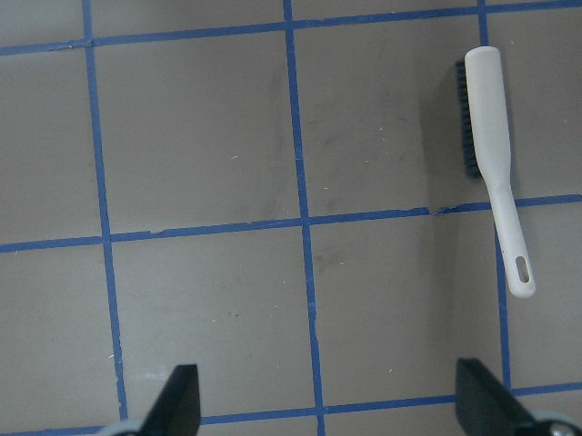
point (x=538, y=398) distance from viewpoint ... 0.531 meters
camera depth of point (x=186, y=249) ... 0.517 meters
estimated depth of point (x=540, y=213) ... 0.520 meters
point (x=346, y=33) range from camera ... 0.507 meters
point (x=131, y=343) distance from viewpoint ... 0.522 meters
